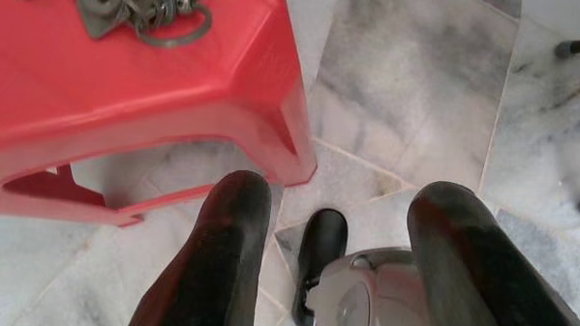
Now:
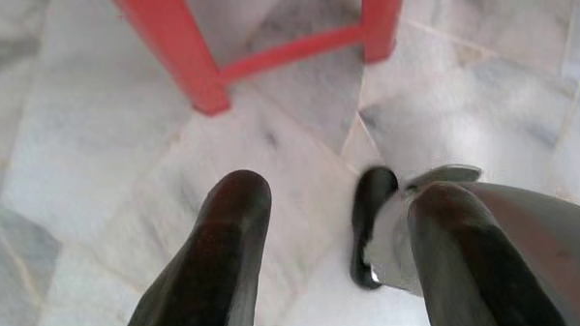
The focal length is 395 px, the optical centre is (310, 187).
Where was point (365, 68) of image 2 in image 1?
[285, 191]
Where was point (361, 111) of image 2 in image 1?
[277, 234]
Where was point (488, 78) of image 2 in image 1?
[404, 209]
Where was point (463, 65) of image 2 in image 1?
[382, 194]
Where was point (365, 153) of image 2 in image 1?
[279, 277]
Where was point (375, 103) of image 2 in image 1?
[292, 226]
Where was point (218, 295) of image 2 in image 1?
on the gripper
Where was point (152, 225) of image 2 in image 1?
out of view
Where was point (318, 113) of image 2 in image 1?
hidden
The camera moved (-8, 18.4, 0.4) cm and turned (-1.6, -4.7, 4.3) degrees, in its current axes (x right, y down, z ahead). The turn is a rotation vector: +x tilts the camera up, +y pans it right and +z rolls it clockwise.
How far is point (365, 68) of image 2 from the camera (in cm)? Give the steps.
Same point in image 1: (285, 191)
Lens distortion: small
Corrected for the turn = (285, 191) rotated by (1.6, 4.7, -4.3) degrees = (317, 181)
Shift in y = 181 - 68 = 113 px
Pixels from centre = 181 - 187 = -6 px
Depth = (focal length × move down - pixels from centre × move ahead) / shift = (395 × 18.4 - (-6) × 0.4) / 113 = (7268 - (-2.4)) / 113 = 7270.4 / 113 = 64.3 cm
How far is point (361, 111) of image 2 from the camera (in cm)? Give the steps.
Same point in image 1: (277, 234)
Lens distortion: small
Corrected for the turn = (277, 234) rotated by (1.6, 4.7, -4.3) degrees = (313, 224)
Shift in y = 224 - 111 = 113 px
Pixels from centre = 224 - 187 = 37 px
Depth = (focal length × move down - pixels from centre × move ahead) / shift = (395 × 18.4 - 37 × 0.4) / 113 = (7268 - 14.8) / 113 = 7253.2 / 113 = 64.2 cm
